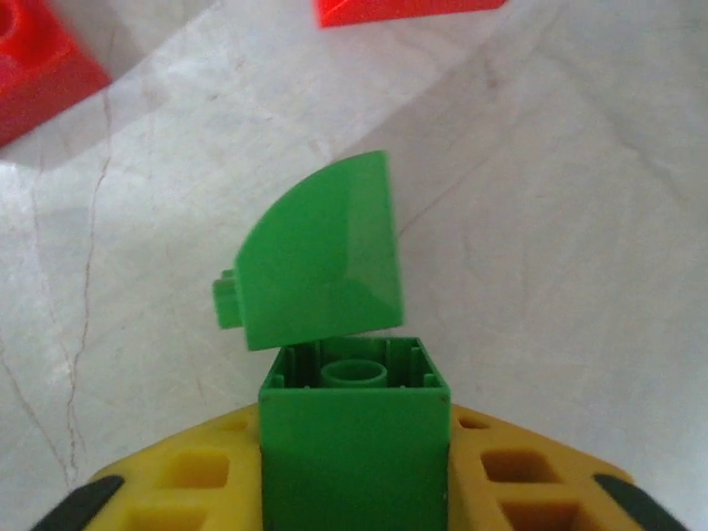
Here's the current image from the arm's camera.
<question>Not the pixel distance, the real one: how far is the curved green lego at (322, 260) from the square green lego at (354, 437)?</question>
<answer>2.9 cm</answer>
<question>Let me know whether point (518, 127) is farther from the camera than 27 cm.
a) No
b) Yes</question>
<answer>a</answer>
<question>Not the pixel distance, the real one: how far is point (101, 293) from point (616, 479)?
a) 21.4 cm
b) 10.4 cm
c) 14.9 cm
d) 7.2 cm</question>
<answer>b</answer>
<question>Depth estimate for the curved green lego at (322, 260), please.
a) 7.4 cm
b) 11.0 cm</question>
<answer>a</answer>
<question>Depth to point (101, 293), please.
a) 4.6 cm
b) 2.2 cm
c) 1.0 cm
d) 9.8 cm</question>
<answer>d</answer>
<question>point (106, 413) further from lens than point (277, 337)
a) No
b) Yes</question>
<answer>b</answer>
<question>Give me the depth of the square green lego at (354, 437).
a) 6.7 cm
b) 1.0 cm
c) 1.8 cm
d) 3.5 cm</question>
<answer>a</answer>
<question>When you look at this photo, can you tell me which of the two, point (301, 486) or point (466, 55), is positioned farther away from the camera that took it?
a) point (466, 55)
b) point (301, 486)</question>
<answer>a</answer>
